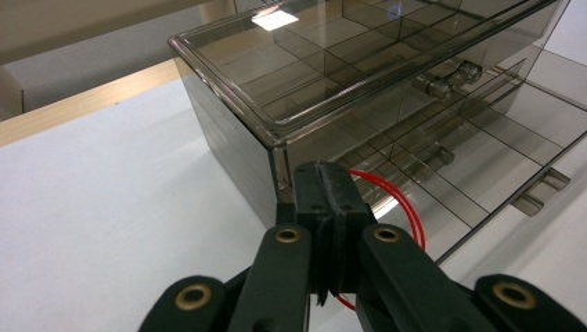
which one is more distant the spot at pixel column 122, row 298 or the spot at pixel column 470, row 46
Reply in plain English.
Of the spot at pixel column 122, row 298 and the spot at pixel column 470, row 46, the camera is farther from the spot at pixel column 122, row 298.
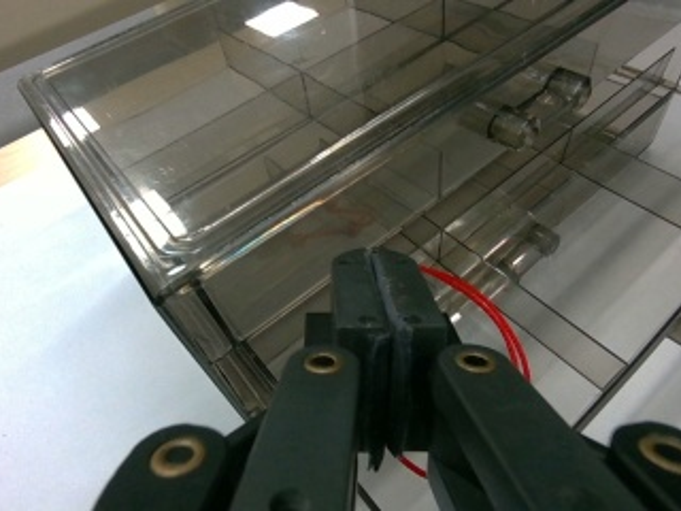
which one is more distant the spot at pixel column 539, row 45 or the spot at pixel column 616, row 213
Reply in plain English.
Of the spot at pixel column 539, row 45 and the spot at pixel column 616, row 213, the camera is farther from the spot at pixel column 616, row 213.
